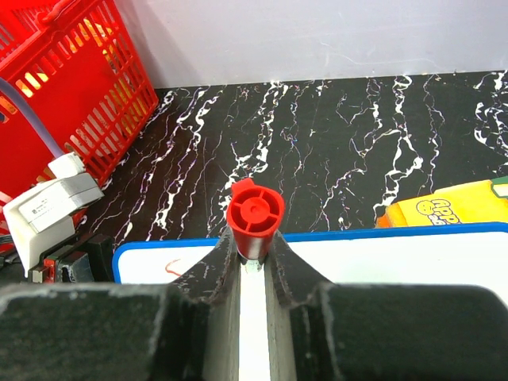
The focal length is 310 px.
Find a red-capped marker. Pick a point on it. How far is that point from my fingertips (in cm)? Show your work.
Where the fingertips would meet: pixel (253, 234), depth ≈ 14.9 cm
Red-capped marker: pixel (256, 206), depth ≈ 8.1 cm
Forward = object depth − fingertip depth = 8.1 − 14.9 = -6.8 cm
Right of the fingertips ≈ 0.2 cm
Down from the fingertips ≈ -1.6 cm
Distance = √(forward² + right² + down²) = √((-6.8)² + 0.2² + (-1.6)²) = 7.0 cm
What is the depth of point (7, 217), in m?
0.22
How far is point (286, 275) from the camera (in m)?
0.09
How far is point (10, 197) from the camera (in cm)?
40.0
